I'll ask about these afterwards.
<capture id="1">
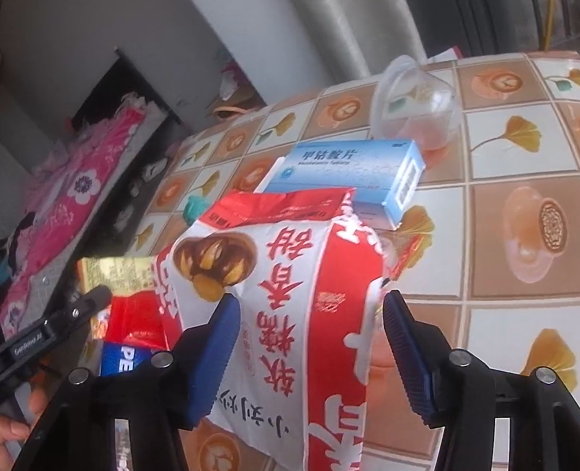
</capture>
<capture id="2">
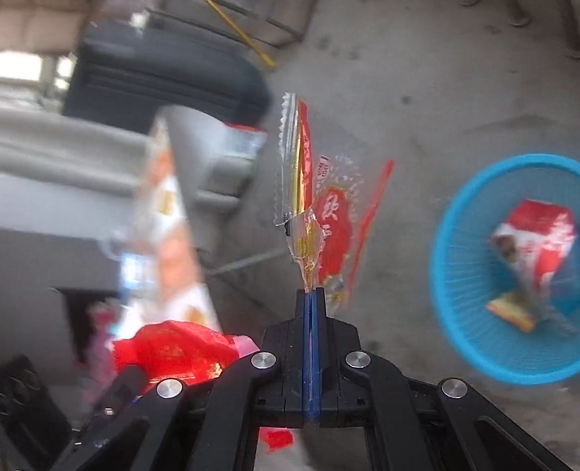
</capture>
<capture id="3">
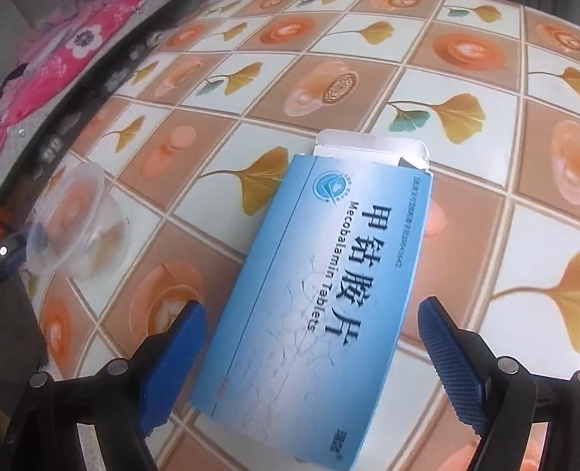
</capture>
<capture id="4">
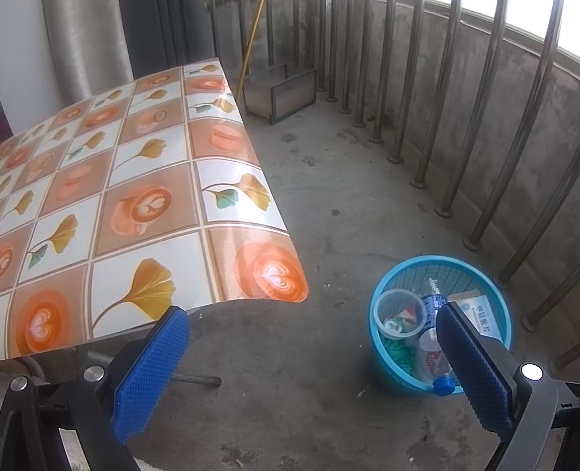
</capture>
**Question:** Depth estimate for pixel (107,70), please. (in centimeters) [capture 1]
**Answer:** Approximately 183.0 cm.

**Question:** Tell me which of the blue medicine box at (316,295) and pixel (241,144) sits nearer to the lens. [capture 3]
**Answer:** The blue medicine box at (316,295) is closest.

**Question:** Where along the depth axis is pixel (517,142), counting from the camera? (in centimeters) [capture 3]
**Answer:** 14.7 cm.

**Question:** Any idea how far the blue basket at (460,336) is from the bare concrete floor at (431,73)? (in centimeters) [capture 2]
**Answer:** My estimate is 53.3 cm.

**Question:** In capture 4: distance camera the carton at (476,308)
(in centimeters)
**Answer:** Its depth is about 43.3 cm.

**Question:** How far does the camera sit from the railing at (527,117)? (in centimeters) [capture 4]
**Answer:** 46.4 cm or so.

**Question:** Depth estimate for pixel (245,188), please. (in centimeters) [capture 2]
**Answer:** 116.9 cm or so.

